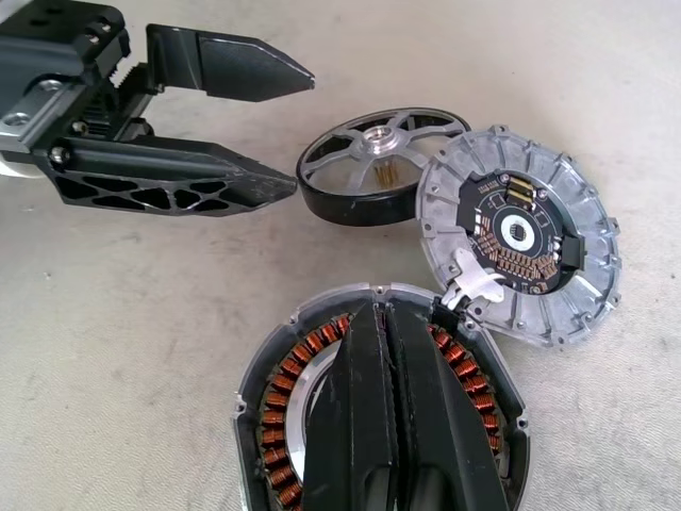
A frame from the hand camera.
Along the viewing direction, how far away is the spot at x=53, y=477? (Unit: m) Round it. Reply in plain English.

From the viewpoint of this photo, the spot at x=53, y=477 is 0.16m away.

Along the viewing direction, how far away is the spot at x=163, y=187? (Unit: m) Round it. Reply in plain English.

From the viewpoint of this photo, the spot at x=163, y=187 is 0.13m away.

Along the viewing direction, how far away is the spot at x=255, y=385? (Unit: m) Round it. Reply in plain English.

From the viewpoint of this photo, the spot at x=255, y=385 is 0.14m away.

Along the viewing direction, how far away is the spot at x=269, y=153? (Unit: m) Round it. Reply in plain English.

From the viewpoint of this photo, the spot at x=269, y=153 is 0.24m away.

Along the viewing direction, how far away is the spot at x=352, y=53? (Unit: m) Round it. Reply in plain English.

From the viewpoint of this photo, the spot at x=352, y=53 is 0.29m away.

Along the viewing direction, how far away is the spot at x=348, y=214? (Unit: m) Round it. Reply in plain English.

From the viewpoint of this photo, the spot at x=348, y=214 is 0.17m away.

